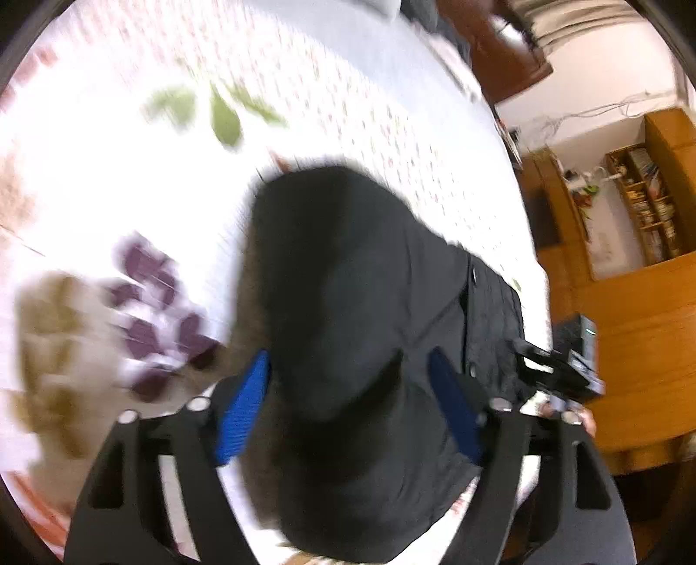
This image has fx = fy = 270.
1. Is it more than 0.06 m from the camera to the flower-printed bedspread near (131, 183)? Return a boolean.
true
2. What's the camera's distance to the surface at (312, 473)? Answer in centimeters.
roughly 10.8 cm
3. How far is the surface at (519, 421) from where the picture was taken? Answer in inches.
roughly 2.4 in
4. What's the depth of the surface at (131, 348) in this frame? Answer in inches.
roughly 3.3 in
